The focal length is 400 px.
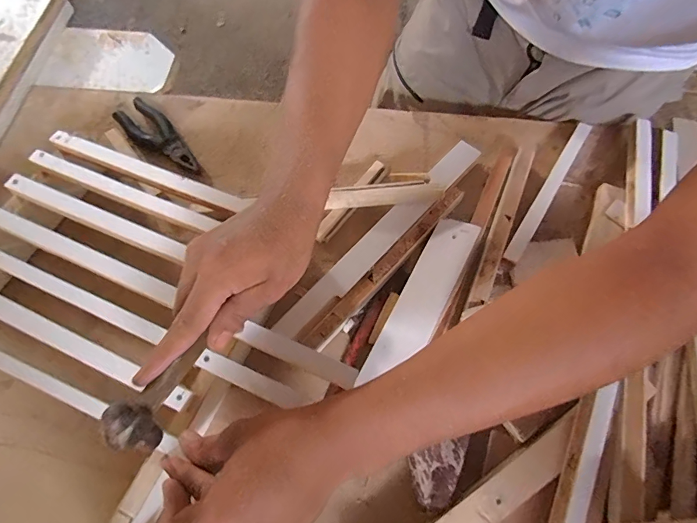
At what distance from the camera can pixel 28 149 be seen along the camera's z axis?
1.700 ft

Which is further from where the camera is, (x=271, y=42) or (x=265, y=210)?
(x=271, y=42)

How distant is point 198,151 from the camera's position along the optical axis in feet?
1.66

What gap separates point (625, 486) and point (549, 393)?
14.3cm

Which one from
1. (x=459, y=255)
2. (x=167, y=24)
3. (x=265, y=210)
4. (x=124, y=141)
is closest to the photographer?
(x=265, y=210)

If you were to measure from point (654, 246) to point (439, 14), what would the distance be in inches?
17.02

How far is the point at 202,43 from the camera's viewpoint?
5.416 feet

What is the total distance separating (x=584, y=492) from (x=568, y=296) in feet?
0.55

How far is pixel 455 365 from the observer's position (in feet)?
0.86

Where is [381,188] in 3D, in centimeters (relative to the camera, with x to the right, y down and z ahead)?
(3.6, -8.1, 44.7)

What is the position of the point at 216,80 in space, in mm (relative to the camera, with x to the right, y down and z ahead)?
(-529, -726, 1601)

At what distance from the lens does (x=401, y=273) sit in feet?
1.42

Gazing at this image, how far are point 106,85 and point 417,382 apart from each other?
0.58 meters

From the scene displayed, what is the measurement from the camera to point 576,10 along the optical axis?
28.5 centimetres

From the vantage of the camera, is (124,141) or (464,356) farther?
(124,141)

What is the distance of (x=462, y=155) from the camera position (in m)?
0.47

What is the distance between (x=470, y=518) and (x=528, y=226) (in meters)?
0.29

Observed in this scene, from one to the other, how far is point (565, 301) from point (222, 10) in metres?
1.96

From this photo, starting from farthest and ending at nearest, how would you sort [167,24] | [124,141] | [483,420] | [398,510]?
1. [167,24]
2. [124,141]
3. [398,510]
4. [483,420]

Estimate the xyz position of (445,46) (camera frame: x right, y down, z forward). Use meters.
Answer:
(0.133, -0.294, 0.544)

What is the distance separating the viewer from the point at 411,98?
599 millimetres

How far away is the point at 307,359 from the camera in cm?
35.7

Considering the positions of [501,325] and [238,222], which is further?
[238,222]
